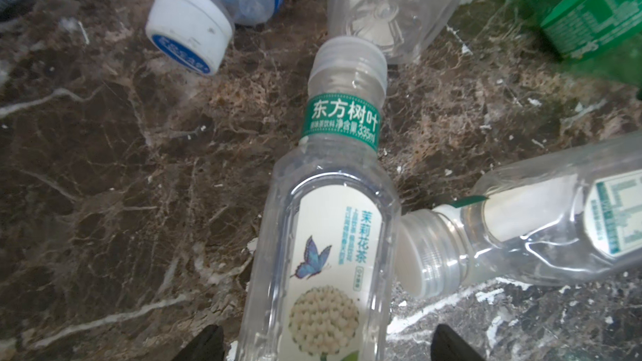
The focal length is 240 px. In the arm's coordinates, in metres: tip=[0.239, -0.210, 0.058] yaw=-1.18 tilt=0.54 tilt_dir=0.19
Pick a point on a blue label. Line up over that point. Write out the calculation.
Blue label: pixel (171, 47)
Spot straight below the gripper: (324, 341)
Offset right in the picture ~ -0.067 m
Offset up in the picture ~ 0.116 m
Picture right, in the arm's axes = (cos(yaw), sin(yaw)) = (cos(-1.18), sin(-1.18)) = (0.381, -0.925)
Picture up, in the arm's axes = (-sin(yaw), cos(yaw)) = (0.925, 0.381)
Move = offset right * picture right + offset up * picture up = -0.067 * (0.381, -0.925) + 0.116 * (0.925, 0.381) = (0.082, 0.106) m
New position = tip + move = (0.239, -0.210) + (0.082, 0.106) = (0.321, -0.104) m
Length of the move = sqrt(0.082**2 + 0.106**2) = 0.134 m
Lined up before the move (within 0.02 m)? 0.134 >= 0.02, so no
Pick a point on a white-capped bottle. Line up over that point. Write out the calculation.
White-capped bottle: pixel (318, 298)
Spot straight below the gripper: (324, 341)
Offset right in the picture ~ -0.004 m
Offset up in the picture ~ 0.019 m
Picture right, in the arm's axes = (cos(yaw), sin(yaw)) = (cos(-1.18), sin(-1.18)) = (0.381, -0.925)
Picture up, in the arm's axes = (-sin(yaw), cos(yaw)) = (0.925, 0.381)
Move = offset right * picture right + offset up * picture up = -0.004 * (0.381, -0.925) + 0.019 * (0.925, 0.381) = (0.016, 0.011) m
New position = tip + move = (0.239, -0.210) + (0.016, 0.011) = (0.255, -0.199) m
Length of the move = sqrt(0.016**2 + 0.011**2) = 0.019 m
Lined up before the move (within 0.02 m)? 0.019 < 0.02, so yes
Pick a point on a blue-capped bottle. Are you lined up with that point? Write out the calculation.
Blue-capped bottle: pixel (192, 17)
Spot straight below the gripper: (324, 341)
Offset right in the picture ~ -0.054 m
Offset up in the picture ~ 0.123 m
Picture right, in the arm's axes = (cos(yaw), sin(yaw)) = (cos(-1.18), sin(-1.18)) = (0.381, -0.925)
Picture up, in the arm's axes = (-sin(yaw), cos(yaw)) = (0.925, 0.381)
Move = offset right * picture right + offset up * picture up = -0.054 * (0.381, -0.925) + 0.123 * (0.925, 0.381) = (0.093, 0.097) m
New position = tip + move = (0.239, -0.210) + (0.093, 0.097) = (0.332, -0.113) m
Length of the move = sqrt(0.093**2 + 0.097**2) = 0.134 m
Lined up (within 0.02 m)? 0.134 >= 0.02, so no
